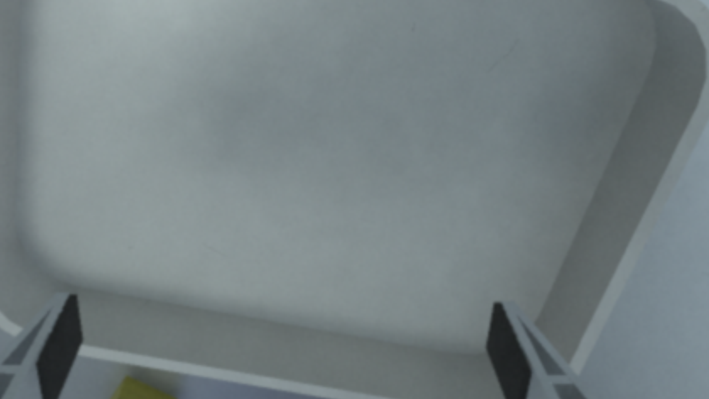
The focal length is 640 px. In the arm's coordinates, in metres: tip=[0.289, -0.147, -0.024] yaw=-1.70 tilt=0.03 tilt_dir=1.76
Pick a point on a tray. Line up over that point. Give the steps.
Tray: at (308, 129)
Going straight down, the gripper lands at: (293, 174)
Gap right in the picture ≈ 0.004 m
Gap up in the picture ≈ 0.017 m
Picture right, in the arm's axes = (cos(yaw), sin(yaw)) = (cos(-1.70), sin(-1.70)) = (-0.129, -0.992)
Picture up, in the arm's axes = (-sin(yaw), cos(yaw)) = (0.992, -0.129)
Move = gap right × picture right + gap up × picture up = 0.004 × (-0.129, -0.992) + 0.017 × (0.992, -0.129) = (0.016, -0.006) m
Goal = tip + move = (0.289, -0.147) + (0.016, -0.006) = (0.305, -0.153) m
Distance to move = √(0.016² + (-0.006)²) = 0.017 m
Lined up before moving (within 0.02 m)? 0.017 < 0.02, so yes
